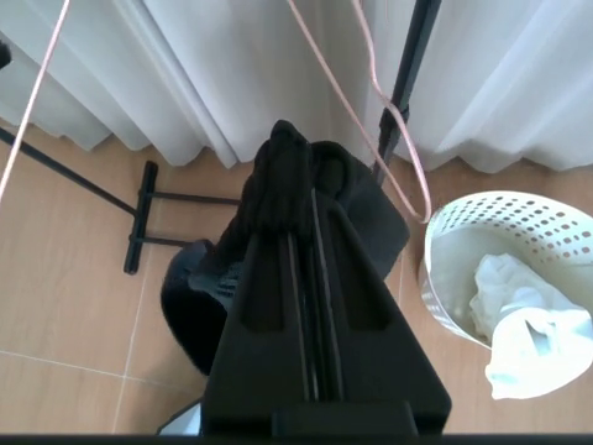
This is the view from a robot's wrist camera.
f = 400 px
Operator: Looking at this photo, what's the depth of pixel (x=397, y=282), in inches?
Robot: 51.0 inches
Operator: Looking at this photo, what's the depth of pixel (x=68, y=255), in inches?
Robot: 55.6 inches
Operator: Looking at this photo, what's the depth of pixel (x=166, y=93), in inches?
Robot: 42.6 inches
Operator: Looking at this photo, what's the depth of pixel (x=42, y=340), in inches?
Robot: 52.7 inches
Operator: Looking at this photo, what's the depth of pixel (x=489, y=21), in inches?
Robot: 27.1 inches
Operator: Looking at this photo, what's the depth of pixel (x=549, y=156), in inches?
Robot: 47.6 inches
